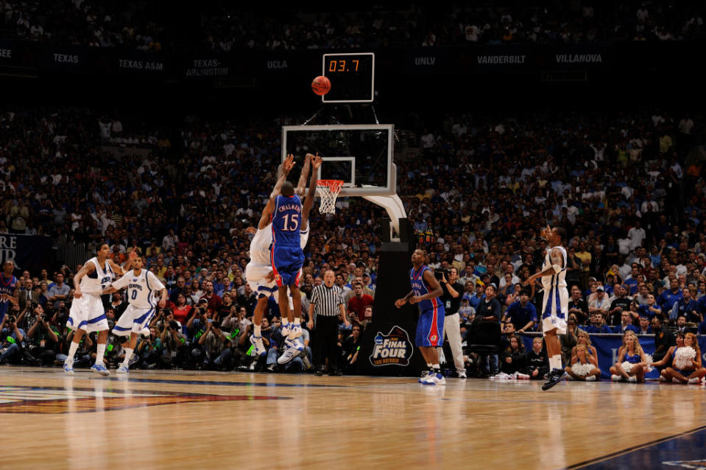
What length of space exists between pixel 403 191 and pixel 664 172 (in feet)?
22.9

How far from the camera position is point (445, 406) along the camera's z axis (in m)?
9.12

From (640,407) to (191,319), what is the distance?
1103 centimetres

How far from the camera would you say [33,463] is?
15.9ft

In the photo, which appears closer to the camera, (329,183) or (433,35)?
(329,183)

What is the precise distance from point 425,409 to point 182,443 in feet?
11.3

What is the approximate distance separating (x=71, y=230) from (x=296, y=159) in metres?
9.61

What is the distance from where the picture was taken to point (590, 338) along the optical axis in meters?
16.2

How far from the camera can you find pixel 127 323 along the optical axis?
15.3 meters

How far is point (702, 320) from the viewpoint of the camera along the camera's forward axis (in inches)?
620

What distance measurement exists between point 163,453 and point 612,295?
14187 mm

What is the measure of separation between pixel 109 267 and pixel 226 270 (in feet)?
18.7

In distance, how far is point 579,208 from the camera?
2288 cm

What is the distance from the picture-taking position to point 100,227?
2536 cm

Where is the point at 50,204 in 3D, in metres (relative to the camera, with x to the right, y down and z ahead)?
(-8.49, -0.86, 25.66)

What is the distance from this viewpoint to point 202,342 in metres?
18.1

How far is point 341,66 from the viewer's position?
53.2 ft

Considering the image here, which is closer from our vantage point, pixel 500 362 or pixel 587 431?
pixel 587 431

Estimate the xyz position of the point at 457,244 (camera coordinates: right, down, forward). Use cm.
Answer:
(243, 21, 2122)

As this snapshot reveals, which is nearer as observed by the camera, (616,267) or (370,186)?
(370,186)

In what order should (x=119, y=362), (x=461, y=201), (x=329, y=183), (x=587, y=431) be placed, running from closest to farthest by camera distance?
1. (x=587, y=431)
2. (x=329, y=183)
3. (x=119, y=362)
4. (x=461, y=201)

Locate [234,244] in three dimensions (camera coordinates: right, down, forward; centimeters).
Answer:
(-302, 25, 2327)

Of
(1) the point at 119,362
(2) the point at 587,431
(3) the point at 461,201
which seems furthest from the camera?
(3) the point at 461,201
